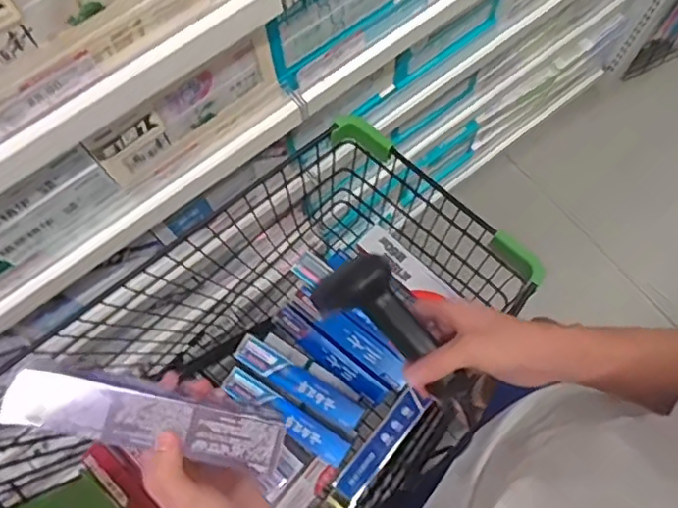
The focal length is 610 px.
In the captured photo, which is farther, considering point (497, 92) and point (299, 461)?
point (497, 92)

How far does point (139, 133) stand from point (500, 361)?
1.430 feet

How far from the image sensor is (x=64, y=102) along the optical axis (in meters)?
0.55

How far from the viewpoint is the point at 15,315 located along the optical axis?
803 mm

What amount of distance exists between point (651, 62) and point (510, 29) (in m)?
0.71

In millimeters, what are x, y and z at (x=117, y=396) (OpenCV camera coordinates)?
(-154, 99, 430)

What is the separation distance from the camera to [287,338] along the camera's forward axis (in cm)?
101.4

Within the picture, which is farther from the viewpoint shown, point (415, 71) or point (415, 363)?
point (415, 71)

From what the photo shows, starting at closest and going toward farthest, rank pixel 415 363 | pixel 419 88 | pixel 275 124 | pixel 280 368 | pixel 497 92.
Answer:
pixel 415 363 → pixel 275 124 → pixel 280 368 → pixel 419 88 → pixel 497 92

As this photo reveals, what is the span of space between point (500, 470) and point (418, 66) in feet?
2.23

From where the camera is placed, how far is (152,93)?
62.3cm

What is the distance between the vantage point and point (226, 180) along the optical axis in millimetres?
888

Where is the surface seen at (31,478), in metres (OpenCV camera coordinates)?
(-0.390, 0.285, 0.786)

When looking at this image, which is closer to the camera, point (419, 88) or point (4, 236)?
point (4, 236)

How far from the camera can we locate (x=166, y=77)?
62.0cm

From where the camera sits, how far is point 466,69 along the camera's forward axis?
1149 millimetres

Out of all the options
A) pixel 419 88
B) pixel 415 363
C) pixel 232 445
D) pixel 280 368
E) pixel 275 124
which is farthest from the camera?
pixel 419 88

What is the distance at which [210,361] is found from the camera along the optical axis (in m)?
1.07

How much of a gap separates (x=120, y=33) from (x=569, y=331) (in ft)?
1.49

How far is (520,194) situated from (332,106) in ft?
2.72

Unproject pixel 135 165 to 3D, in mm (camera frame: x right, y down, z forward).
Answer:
(-228, -100, 694)

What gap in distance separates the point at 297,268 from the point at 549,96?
88.2 centimetres

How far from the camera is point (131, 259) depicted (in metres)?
0.88
